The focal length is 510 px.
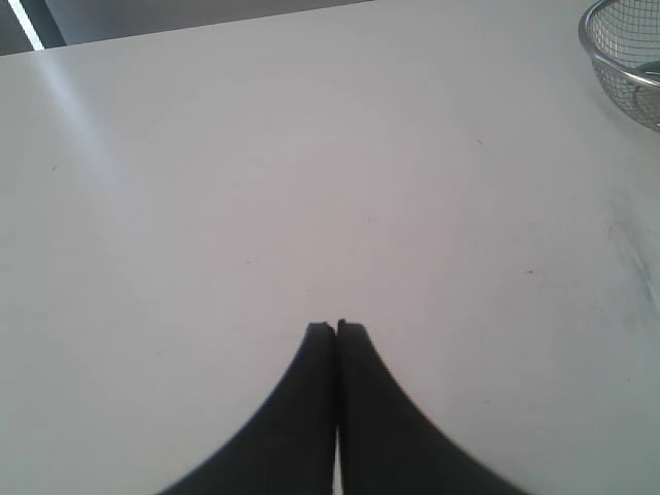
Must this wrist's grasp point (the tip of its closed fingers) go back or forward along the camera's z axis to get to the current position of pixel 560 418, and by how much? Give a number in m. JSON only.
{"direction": "forward", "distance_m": 0.117}

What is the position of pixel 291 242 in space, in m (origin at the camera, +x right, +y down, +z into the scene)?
(-0.025, 0.012, 0.344)

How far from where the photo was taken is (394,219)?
0.350 meters

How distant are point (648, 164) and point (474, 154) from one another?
4.64 inches

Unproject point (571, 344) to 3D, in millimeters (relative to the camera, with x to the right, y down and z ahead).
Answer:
(125, 62, 264)

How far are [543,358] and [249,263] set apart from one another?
0.183m

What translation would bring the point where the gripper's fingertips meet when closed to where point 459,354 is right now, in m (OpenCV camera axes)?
(0.067, 0.036, 0.147)

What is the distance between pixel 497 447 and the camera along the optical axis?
22.9cm

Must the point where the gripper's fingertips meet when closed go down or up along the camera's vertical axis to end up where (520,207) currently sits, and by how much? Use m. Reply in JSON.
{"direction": "up", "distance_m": 0.043}

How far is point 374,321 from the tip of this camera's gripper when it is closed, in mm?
171

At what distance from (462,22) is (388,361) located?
457 mm

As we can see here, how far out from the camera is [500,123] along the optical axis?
0.426m

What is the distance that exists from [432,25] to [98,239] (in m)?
0.436

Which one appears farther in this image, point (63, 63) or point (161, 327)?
point (63, 63)

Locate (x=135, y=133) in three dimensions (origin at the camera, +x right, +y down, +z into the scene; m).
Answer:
(-0.183, -0.086, 0.484)

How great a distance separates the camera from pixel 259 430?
2.94 inches

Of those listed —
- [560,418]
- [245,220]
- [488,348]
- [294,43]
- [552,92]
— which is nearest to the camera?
[560,418]

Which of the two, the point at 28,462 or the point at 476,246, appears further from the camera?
the point at 476,246

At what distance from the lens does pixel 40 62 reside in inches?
25.84

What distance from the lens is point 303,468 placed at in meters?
0.064

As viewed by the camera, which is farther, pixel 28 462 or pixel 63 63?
pixel 63 63

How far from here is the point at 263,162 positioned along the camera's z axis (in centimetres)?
42.2

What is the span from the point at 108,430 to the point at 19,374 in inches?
2.92

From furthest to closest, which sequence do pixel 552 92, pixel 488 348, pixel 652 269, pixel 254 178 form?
pixel 552 92 > pixel 254 178 > pixel 652 269 > pixel 488 348

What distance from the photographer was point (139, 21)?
3.455 feet

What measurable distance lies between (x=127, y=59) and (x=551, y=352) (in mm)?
583

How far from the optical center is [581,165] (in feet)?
1.222
